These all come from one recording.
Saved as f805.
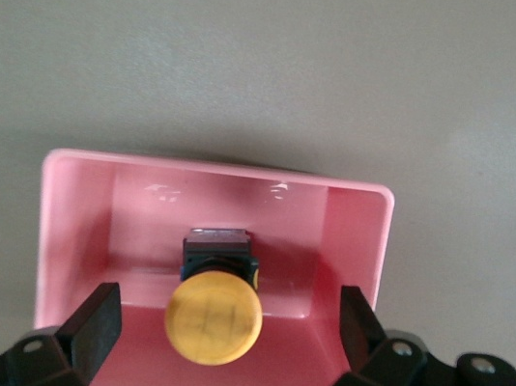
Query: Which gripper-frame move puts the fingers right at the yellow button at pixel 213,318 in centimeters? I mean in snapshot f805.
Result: left by 0.7, down by 0.3, back by 1.5
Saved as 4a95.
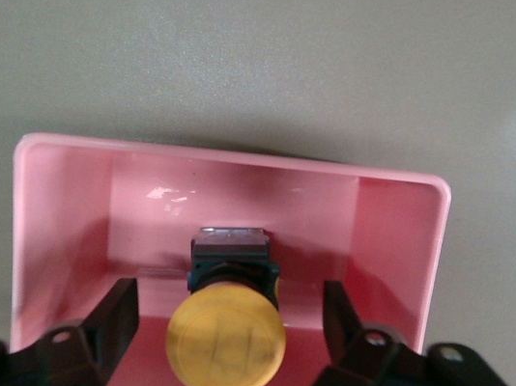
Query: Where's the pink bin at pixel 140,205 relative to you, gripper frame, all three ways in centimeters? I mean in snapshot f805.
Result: left by 5.8, up by 2.6, forward by 6.1
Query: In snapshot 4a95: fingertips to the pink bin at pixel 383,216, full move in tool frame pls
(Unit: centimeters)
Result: right by 6.8, up by 3.2, forward by 1.0
